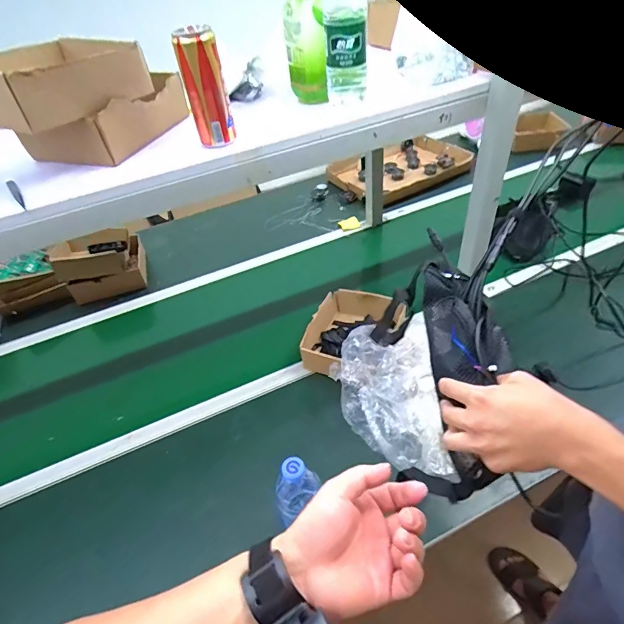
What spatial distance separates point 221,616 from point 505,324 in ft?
2.77

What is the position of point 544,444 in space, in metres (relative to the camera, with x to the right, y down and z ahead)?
(0.214, 0.121, 0.380)

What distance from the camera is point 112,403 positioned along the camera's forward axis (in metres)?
0.95

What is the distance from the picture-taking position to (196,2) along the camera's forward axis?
1037 mm

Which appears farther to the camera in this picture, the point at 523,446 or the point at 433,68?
the point at 433,68

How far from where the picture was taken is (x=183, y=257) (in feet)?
4.53

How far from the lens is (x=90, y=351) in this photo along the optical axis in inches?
45.18

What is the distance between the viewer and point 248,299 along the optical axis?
125.7 cm

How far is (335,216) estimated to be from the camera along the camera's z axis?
1.45 meters

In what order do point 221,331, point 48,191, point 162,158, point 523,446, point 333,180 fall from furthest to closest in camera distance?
point 333,180, point 221,331, point 162,158, point 48,191, point 523,446

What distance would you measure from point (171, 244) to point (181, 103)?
0.71 m

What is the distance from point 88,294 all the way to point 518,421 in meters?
1.11

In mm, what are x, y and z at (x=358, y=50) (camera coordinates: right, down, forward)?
(71, -400, 633)

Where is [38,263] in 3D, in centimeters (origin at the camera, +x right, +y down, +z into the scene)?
(-73.8, -13.0, 111.6)

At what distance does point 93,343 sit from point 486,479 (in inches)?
40.84

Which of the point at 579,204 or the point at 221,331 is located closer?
the point at 221,331

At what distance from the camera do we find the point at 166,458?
81.7cm

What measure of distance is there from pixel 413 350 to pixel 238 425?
1.280 ft

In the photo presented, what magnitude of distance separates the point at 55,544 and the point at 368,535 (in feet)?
2.17

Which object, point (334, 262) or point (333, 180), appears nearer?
point (334, 262)

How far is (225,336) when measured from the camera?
1.06 m

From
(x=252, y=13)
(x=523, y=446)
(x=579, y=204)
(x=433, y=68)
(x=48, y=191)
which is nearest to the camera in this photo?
(x=523, y=446)

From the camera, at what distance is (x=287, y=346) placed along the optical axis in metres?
1.15
